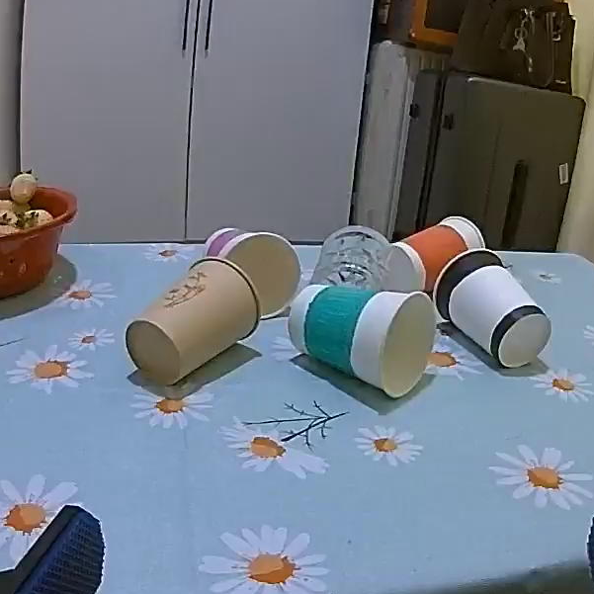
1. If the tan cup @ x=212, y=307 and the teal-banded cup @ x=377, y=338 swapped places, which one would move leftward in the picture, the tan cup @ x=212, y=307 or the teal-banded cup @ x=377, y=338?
The teal-banded cup.
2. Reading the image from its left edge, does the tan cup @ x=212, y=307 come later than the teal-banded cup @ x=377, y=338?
No.
